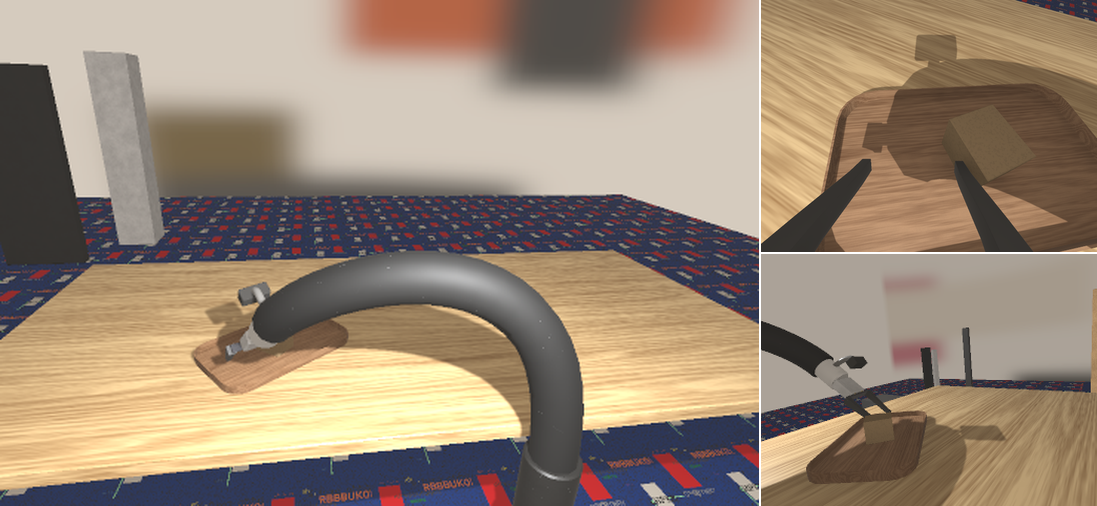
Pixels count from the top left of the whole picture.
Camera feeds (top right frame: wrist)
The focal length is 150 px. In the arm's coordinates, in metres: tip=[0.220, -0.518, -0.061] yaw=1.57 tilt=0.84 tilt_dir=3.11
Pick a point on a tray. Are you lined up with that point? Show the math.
Tray: pixel (926, 183)
Where the gripper would land, going straight down: (913, 173)
Gap right in the picture ≈ 0.014 m
Gap up in the picture ≈ -0.011 m
Picture right, in the arm's axes = (cos(yaw), sin(yaw)) = (cos(1.57), sin(1.57)) = (0.001, 1.000)
Picture up, in the arm's axes = (-sin(yaw), cos(yaw)) = (-1.000, 0.001)
Move = gap right × picture right + gap up × picture up = 0.014 × (0.001, 1.000) + (-0.011) × (-1.000, 0.001) = (0.011, 0.014) m
Goal = tip + move = (0.220, -0.518) + (0.011, 0.014) = (0.231, -0.504) m
Distance to move = √(0.011² + 0.014²) = 0.018 m
Lined up (within 0.02 m)? 0.018 < 0.02, so yes
